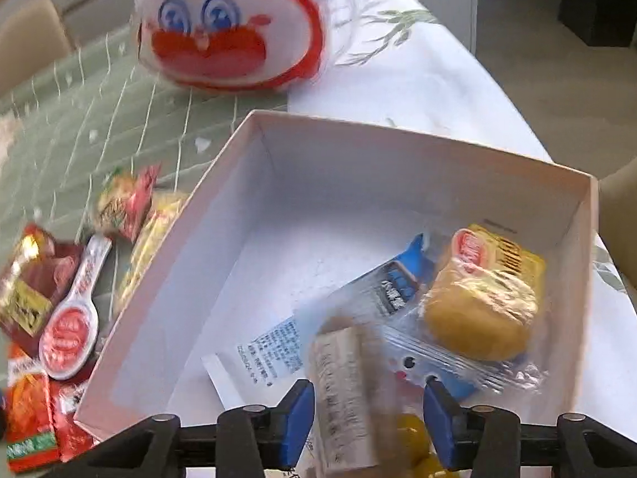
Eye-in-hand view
[request] Sweeping upward from the bottom border of the picture, would the small red snack packet at (122, 203) be reached before the yellow bread packet at (483, 301)?
[reply] no
[request] To put the small red snack packet at (122, 203) on the opposite side of the yellow bread packet at (483, 301) in the camera's view, should it be moved right or left?
[reply] right
[request] If the yellow bread packet at (483, 301) were picked up and set down right beside the small red snack packet at (122, 203), would it have moved mostly away from the camera or toward the camera?
[reply] away from the camera
[request] If this photo were mirrored horizontally, which would appear on the right, the small red snack packet at (122, 203) or the yellow bread packet at (483, 301)?
[reply] the small red snack packet
